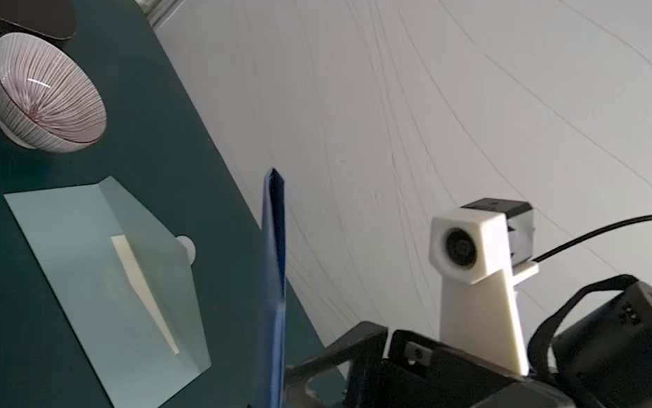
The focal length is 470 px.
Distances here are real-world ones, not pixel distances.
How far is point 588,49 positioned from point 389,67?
0.241m

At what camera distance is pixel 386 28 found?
2.344 ft

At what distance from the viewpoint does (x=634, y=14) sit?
24.57 inches

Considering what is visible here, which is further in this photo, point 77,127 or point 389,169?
point 389,169

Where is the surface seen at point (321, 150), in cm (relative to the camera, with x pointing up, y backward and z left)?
(7.4, -75.2, 1.3)

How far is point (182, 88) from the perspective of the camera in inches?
30.00

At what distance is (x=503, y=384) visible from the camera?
0.795 feet

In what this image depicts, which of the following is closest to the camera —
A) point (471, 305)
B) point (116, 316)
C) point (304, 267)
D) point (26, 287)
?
point (471, 305)

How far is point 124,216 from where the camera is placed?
0.470 metres

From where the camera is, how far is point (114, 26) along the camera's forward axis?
68.1 cm

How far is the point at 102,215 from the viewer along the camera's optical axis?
0.458 meters

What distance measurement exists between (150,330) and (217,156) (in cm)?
36.1

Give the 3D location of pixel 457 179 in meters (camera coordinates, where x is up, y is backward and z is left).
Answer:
(0.028, -0.694, -0.179)

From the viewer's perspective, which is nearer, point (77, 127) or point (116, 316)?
point (116, 316)

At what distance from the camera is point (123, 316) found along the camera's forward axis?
412 mm

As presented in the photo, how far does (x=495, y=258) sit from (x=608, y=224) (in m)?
0.477

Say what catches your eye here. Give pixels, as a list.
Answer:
- envelope (272, 301)

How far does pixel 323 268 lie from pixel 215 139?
0.280 meters
